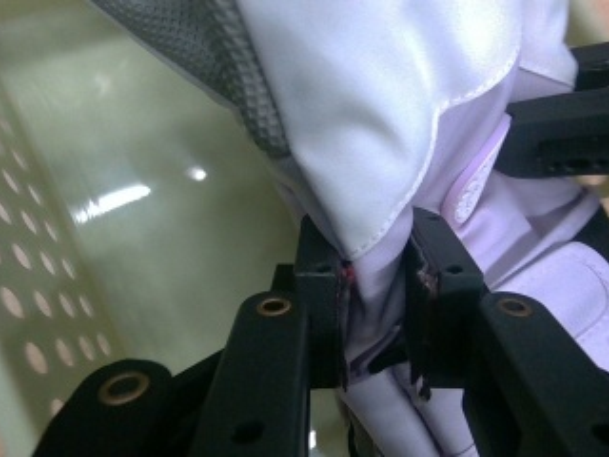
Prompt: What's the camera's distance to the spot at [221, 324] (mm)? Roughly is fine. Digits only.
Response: 174

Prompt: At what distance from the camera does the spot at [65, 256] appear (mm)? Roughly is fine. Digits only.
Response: 155

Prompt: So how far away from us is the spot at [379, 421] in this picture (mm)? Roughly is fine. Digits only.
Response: 89

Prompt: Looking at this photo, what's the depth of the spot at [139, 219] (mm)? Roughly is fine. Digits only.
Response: 177

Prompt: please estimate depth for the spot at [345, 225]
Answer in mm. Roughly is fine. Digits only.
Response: 78

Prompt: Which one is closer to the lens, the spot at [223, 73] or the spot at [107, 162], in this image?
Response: spot at [223, 73]

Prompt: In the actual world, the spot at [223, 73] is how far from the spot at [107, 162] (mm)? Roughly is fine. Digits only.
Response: 125

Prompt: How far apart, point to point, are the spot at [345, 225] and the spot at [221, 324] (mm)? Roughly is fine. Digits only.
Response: 113

